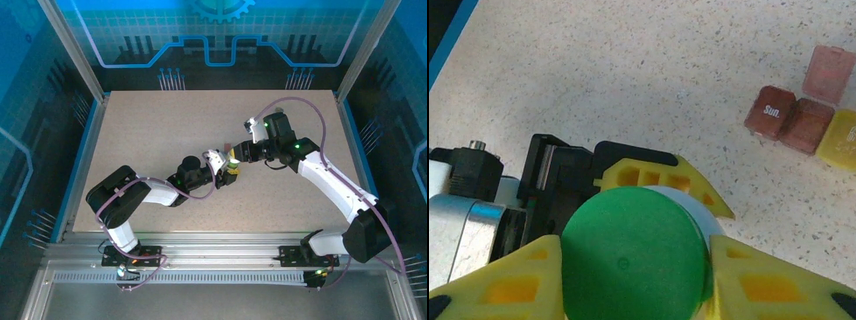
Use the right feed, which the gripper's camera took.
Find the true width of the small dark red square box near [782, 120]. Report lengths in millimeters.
29 mm
